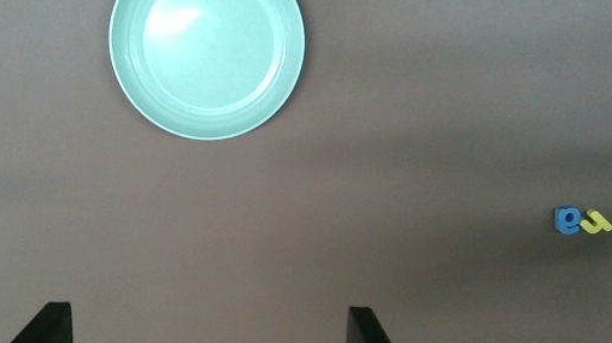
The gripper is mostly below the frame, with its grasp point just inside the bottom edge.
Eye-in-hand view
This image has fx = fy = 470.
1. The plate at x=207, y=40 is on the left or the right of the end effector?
Left
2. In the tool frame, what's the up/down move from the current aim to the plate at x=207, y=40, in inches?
Up by 6.0 inches
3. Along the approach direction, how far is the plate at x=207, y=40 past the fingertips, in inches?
13.6 inches
